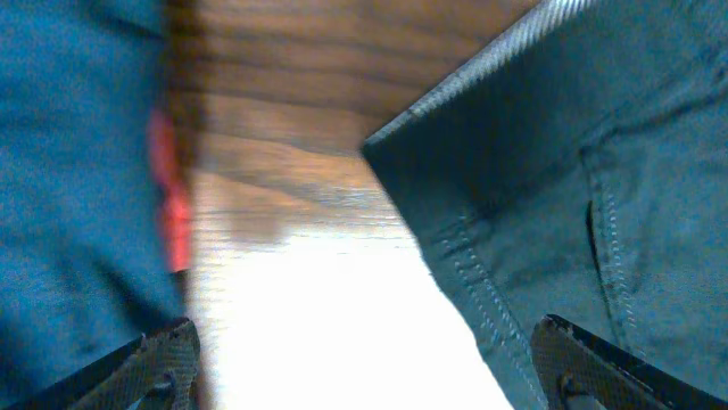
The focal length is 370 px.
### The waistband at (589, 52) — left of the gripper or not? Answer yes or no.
No.

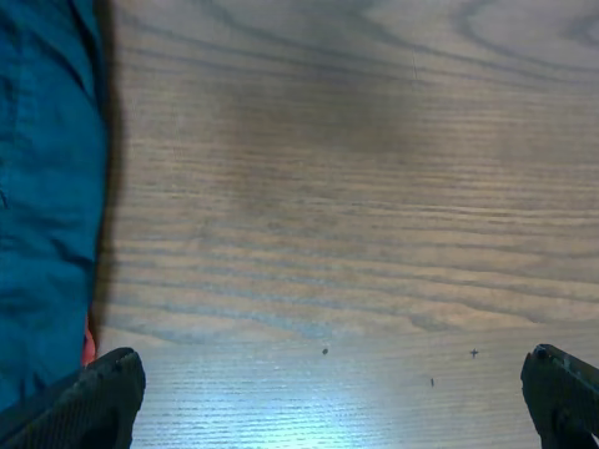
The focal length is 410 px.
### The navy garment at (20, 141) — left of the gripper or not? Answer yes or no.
Yes.

